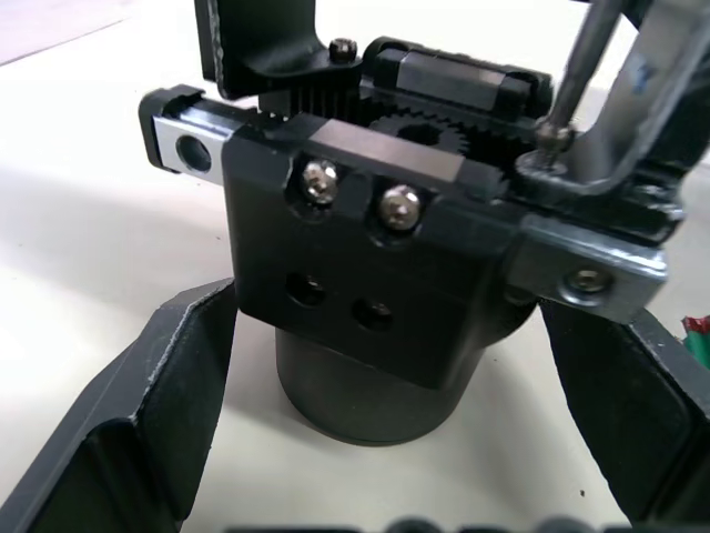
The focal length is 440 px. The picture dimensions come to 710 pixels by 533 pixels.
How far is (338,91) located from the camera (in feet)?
0.26

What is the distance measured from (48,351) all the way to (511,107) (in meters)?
0.12

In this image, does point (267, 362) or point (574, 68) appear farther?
point (267, 362)

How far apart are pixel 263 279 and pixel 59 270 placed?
0.304 feet

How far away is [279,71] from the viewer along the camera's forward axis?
0.07m

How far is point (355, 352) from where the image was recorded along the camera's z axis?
0.06 meters

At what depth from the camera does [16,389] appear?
95mm

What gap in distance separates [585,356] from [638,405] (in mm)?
15

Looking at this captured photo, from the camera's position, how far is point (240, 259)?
6.0 cm

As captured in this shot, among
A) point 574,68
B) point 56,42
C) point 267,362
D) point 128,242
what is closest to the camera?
point 574,68

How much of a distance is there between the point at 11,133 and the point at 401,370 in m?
0.19

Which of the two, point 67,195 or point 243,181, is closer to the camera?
point 243,181

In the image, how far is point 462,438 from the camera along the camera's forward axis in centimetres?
9.8

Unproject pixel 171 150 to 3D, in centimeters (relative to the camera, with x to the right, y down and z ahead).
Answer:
(-2.9, -1.8, 6.7)

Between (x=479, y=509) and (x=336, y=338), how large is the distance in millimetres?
53

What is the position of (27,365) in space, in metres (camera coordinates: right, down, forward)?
(-0.076, 0.023, 0.099)

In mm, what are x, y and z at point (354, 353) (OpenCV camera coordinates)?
(0, 13, 64)

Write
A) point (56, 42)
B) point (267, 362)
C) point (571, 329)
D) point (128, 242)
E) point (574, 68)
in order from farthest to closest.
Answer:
1. point (56, 42)
2. point (128, 242)
3. point (267, 362)
4. point (571, 329)
5. point (574, 68)

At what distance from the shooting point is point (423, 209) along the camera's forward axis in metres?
0.05

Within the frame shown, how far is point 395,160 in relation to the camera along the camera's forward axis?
0.05 m

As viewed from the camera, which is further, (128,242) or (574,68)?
(128,242)

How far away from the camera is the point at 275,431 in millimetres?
95
